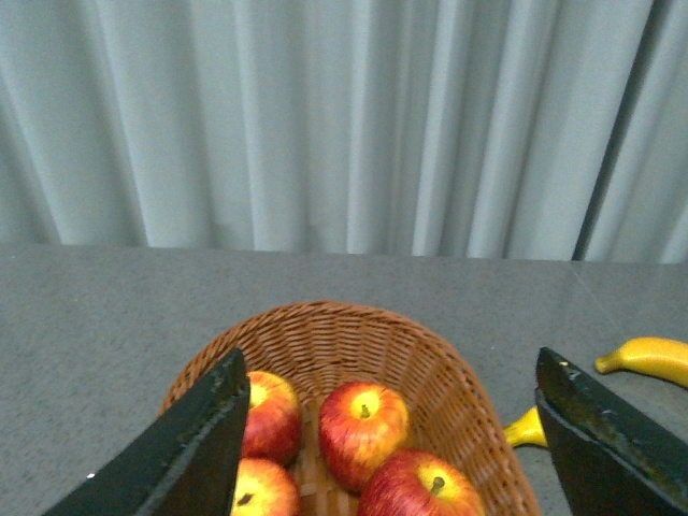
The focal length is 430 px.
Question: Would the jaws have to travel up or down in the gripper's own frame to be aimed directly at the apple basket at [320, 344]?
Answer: Down

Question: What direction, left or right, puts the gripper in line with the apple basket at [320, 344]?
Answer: Left

